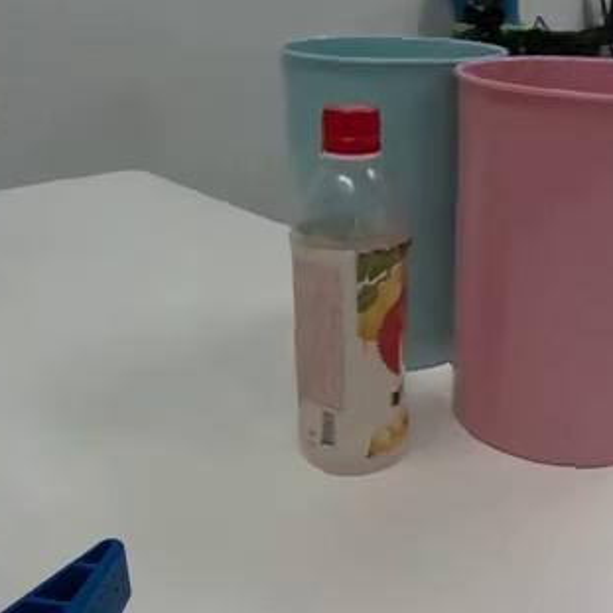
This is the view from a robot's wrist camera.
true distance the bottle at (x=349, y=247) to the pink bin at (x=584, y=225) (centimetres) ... 12.3
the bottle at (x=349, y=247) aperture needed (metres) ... 0.060
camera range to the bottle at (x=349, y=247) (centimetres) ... 40.0
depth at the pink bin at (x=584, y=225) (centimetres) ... 40.5
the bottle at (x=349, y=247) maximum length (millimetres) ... 207
